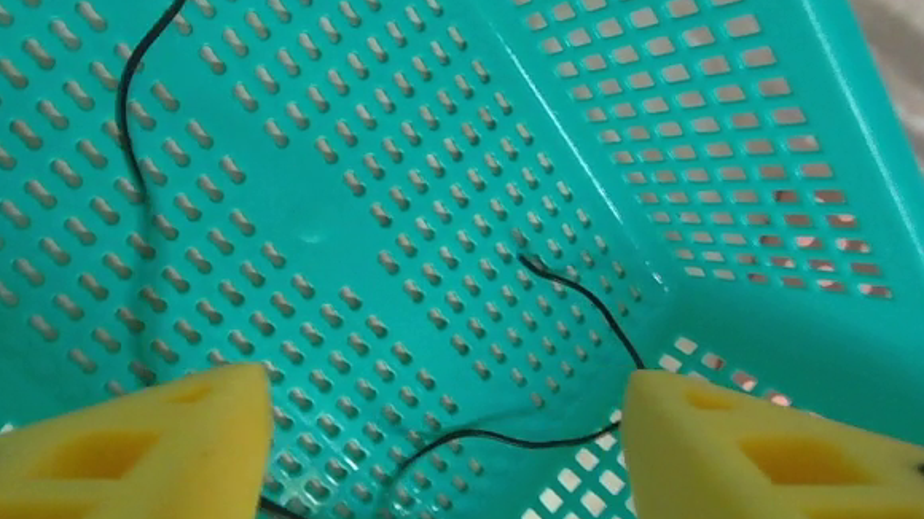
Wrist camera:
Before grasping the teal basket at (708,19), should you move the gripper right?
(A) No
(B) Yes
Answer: B
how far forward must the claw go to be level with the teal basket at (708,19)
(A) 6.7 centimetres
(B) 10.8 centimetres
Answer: B
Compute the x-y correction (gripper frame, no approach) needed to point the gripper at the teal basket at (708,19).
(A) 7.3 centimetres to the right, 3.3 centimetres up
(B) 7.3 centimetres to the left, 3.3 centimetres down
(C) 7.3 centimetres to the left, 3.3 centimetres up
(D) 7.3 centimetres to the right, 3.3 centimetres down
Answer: A
